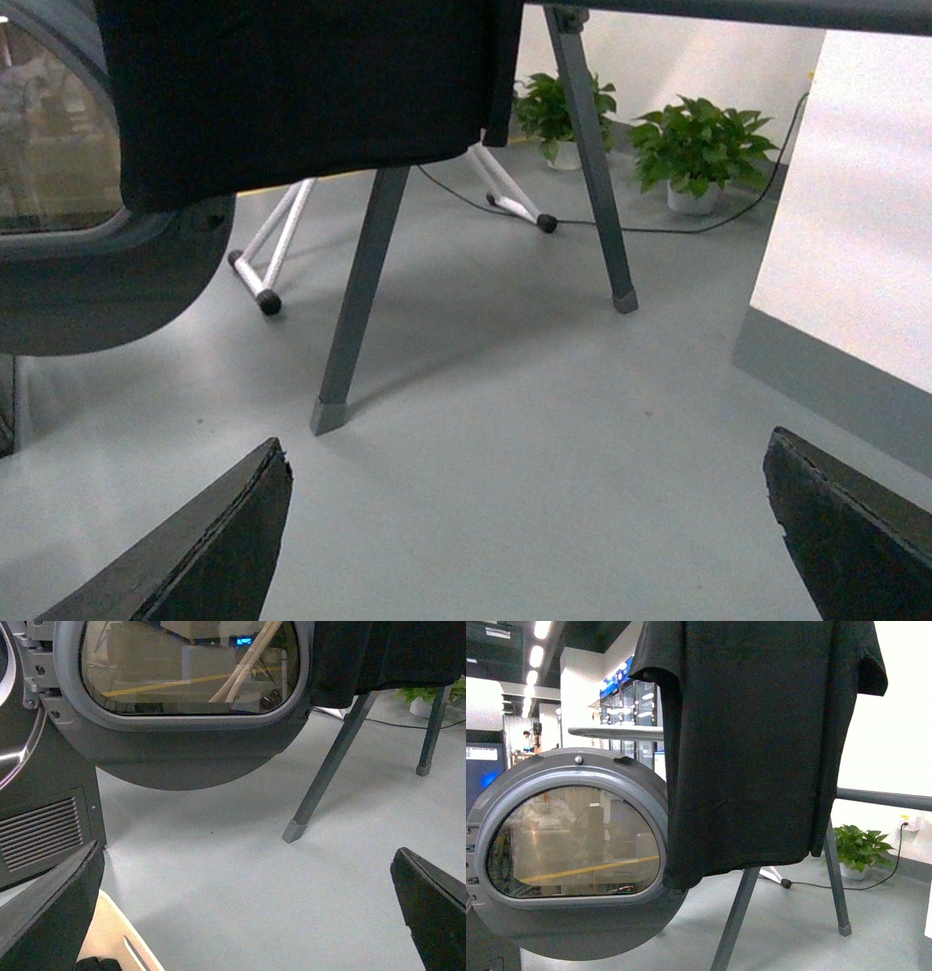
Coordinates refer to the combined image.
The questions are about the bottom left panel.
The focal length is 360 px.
From the lens, the surface at (53, 715) is about 55.2 cm away.
Of the two, the surface at (281, 879) and the surface at (215, 931), the farther is the surface at (281, 879).
The distance separating the surface at (57, 837) and the surface at (215, 931) is roughly 38.6 cm.
The estimated depth of the surface at (41, 940) from the camera is 6.9 cm.
The depth of the surface at (39, 783) is 65.6 cm.
The picture puts the surface at (227, 838) at a depth of 94.2 cm.
The estimated depth of the surface at (57, 837) from the camera is 74.1 cm.
